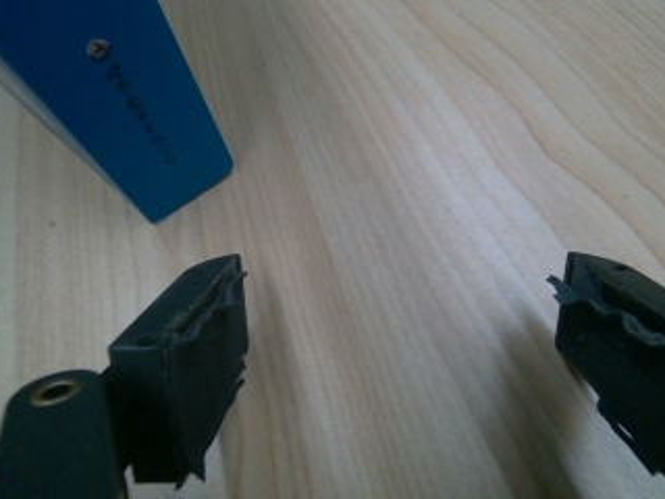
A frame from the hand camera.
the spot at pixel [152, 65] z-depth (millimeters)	95
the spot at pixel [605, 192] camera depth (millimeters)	120
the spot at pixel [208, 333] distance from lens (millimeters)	73
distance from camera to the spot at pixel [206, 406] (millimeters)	71
